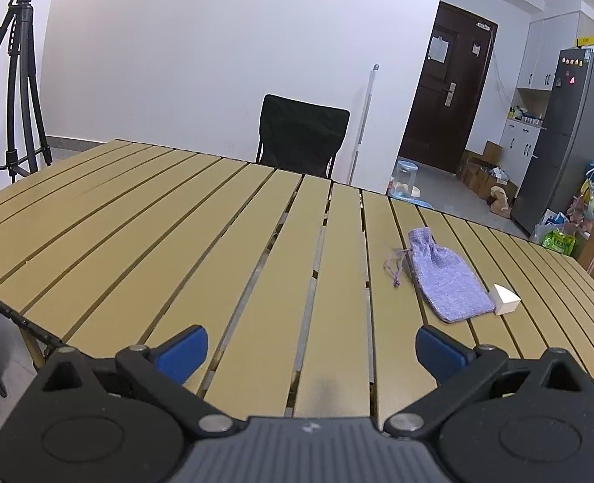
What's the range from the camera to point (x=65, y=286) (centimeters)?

25.1cm

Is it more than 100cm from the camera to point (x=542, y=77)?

yes

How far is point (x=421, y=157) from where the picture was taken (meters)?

3.899m

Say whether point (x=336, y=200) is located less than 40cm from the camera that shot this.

no

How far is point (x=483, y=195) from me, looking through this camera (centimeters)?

315.7cm

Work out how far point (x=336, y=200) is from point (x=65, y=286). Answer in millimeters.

450mm

